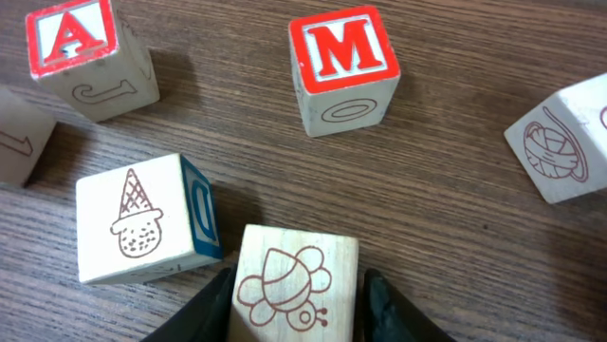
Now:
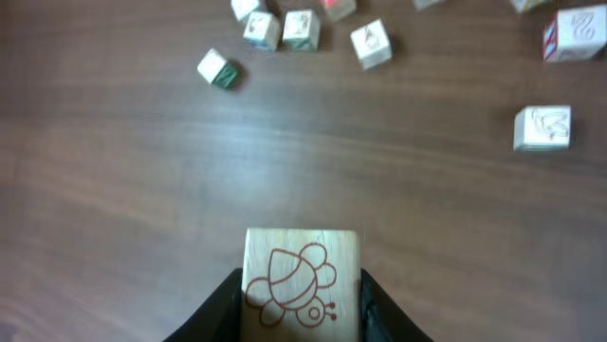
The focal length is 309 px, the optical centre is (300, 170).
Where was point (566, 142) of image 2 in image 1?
out of view
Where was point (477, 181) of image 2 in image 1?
out of view
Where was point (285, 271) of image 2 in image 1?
moved
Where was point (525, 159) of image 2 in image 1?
out of view
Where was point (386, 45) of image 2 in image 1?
[187, 241]
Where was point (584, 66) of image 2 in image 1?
out of view
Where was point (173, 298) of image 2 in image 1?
out of view
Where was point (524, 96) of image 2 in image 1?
out of view
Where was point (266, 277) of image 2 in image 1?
moved
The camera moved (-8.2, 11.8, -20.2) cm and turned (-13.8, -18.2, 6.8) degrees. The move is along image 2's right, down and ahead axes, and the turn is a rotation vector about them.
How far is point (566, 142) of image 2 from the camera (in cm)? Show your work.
Same point in image 1: out of view, so can't triangulate
Estimated depth ≈ 23.6 cm
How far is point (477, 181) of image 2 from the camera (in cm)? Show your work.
Same point in image 1: out of view, so can't triangulate
Estimated depth ≈ 28.1 cm
